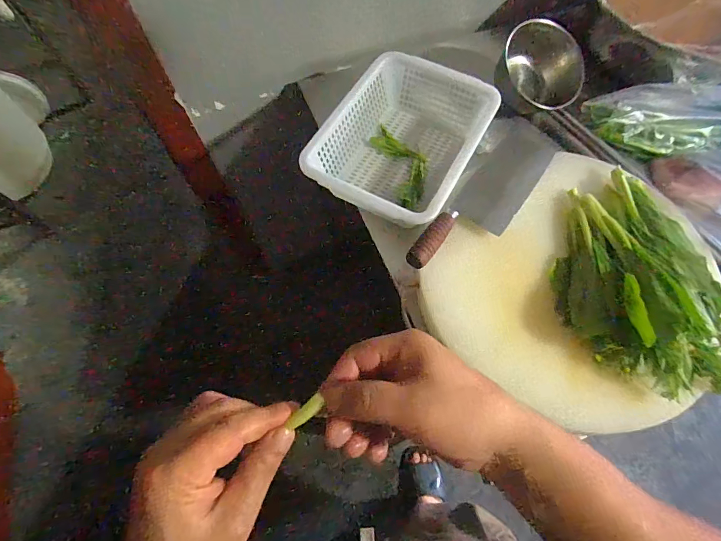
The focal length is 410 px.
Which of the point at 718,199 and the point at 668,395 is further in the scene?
the point at 718,199

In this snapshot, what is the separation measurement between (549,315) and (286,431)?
406mm

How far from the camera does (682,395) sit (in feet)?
1.522

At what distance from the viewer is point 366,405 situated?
0.792ft

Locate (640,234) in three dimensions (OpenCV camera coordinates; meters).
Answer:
(0.375, -0.048, 0.530)

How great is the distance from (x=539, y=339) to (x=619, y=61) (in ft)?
1.808

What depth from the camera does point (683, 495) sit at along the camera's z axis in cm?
122.6

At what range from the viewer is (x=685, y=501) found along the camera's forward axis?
1239 millimetres

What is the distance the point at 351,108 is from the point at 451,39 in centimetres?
36.6

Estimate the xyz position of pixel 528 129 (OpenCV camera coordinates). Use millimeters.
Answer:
(318, -266, 752)

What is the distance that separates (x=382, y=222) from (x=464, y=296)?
7.40 inches

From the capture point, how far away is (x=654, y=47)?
0.649 m

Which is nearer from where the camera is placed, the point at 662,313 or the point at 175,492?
the point at 175,492

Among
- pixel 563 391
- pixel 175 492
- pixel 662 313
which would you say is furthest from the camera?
pixel 563 391

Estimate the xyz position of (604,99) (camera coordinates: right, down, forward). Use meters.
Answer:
(0.434, -0.303, 0.699)

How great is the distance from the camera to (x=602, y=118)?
69.7cm

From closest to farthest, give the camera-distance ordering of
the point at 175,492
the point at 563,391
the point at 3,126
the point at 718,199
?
the point at 175,492
the point at 563,391
the point at 718,199
the point at 3,126

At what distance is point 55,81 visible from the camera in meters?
1.913

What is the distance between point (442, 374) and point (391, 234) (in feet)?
1.400

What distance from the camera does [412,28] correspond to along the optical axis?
0.848 m

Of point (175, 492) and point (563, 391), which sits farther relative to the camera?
point (563, 391)

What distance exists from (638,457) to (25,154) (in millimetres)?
2440

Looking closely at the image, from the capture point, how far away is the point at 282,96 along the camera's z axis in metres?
0.849
